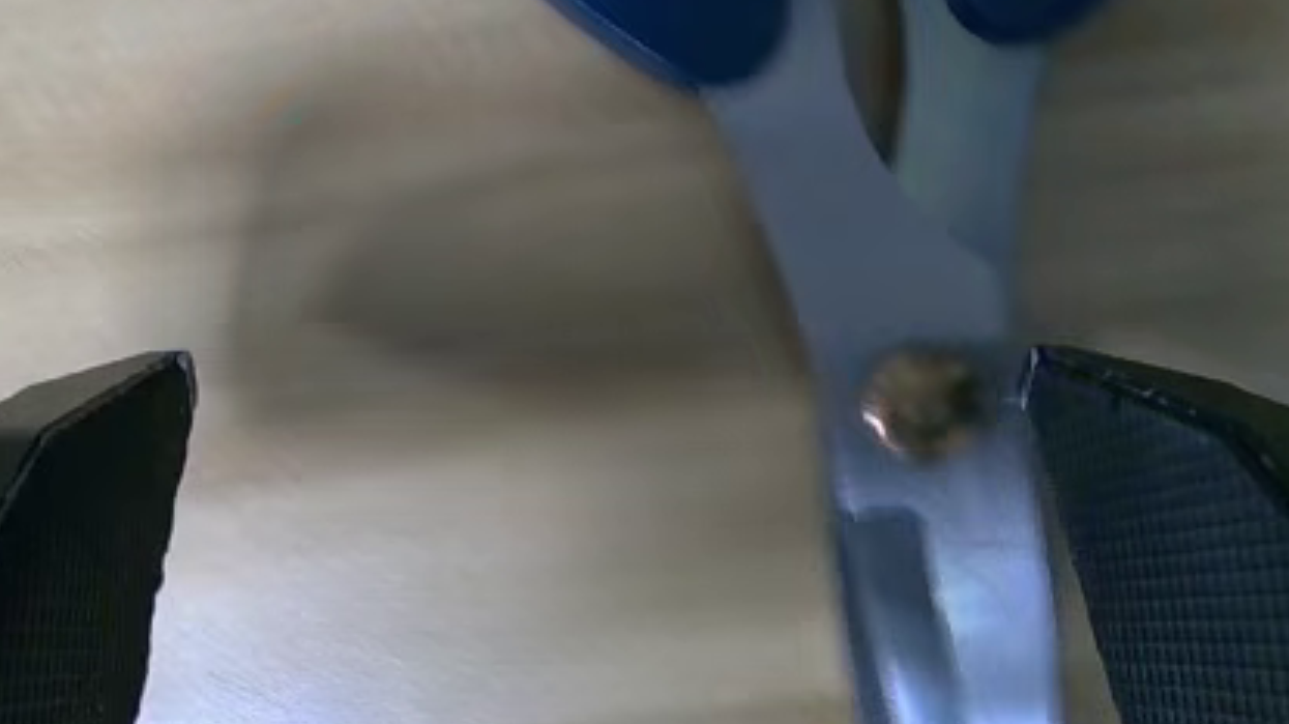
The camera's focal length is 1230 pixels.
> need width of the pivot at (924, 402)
My estimate is 0.010 m.
